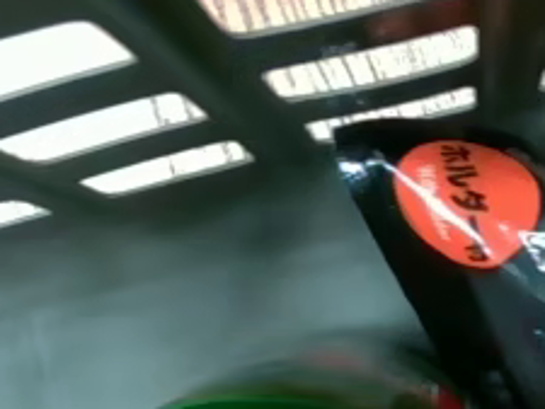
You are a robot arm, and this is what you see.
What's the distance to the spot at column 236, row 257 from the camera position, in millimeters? Roughly 152 mm.
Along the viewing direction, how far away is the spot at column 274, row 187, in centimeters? Roughly 14.6 cm.
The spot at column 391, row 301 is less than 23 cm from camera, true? Yes.
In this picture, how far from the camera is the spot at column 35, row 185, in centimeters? Roughly 12.2 cm.
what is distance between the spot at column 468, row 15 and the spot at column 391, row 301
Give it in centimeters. Roughly 6.8 cm.
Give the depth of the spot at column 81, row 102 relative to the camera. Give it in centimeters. Roughly 9.5 cm.
